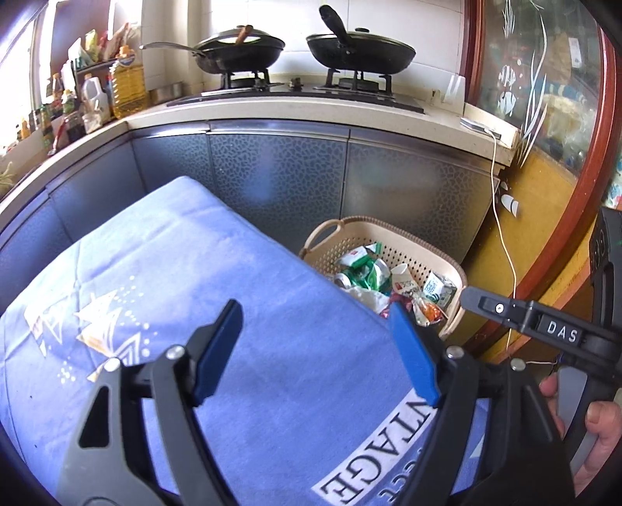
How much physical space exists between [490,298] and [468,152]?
1.340 feet

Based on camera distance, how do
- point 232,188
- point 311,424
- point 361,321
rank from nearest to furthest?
point 311,424, point 361,321, point 232,188

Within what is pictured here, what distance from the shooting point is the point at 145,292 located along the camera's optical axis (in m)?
0.20

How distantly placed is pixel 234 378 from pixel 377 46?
674 millimetres

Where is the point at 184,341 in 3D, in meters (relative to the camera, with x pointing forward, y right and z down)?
(0.170, -0.111, 0.081)

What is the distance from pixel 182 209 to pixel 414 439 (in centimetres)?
37.4

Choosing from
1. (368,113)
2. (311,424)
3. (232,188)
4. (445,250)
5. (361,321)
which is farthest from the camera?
(232,188)

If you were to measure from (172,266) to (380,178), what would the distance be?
1.481ft

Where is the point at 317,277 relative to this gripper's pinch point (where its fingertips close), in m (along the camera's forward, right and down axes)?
(0.102, 0.003, -0.004)

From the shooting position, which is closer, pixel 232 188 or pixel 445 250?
pixel 445 250

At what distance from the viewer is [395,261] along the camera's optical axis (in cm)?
50.7

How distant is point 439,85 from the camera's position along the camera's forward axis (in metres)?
0.68

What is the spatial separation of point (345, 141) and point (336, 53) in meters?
0.26

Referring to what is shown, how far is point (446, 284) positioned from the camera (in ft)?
1.26

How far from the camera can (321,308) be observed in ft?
0.68

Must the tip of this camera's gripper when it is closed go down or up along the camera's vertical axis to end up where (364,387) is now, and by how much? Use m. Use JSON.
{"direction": "down", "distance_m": 0.079}

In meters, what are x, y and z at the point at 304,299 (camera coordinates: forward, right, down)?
(0.212, -0.010, 0.048)

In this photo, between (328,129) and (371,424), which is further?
(328,129)

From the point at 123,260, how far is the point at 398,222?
0.57 m

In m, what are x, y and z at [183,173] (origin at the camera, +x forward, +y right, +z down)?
(0.651, -0.416, -0.229)

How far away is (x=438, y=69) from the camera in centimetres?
64.4

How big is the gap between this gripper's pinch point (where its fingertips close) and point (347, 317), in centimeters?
8.3

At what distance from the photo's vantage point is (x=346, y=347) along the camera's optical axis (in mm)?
184

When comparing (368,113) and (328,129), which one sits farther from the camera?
(328,129)

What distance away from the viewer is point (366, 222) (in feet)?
1.64

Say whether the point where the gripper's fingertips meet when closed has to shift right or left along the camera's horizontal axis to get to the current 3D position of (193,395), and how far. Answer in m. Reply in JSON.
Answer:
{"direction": "left", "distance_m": 0.037}

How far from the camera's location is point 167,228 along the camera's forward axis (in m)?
0.27
